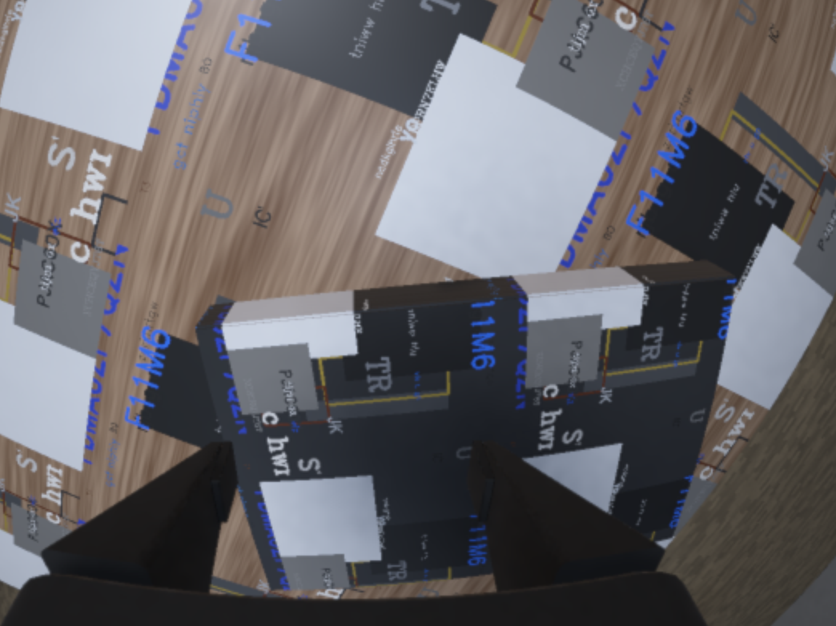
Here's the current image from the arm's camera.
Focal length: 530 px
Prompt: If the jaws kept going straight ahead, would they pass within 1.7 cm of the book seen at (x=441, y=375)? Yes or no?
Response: No.

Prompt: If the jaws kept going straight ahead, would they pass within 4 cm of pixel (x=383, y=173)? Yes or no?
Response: No.

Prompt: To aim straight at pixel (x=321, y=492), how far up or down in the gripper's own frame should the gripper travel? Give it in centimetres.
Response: Down by 8 cm.

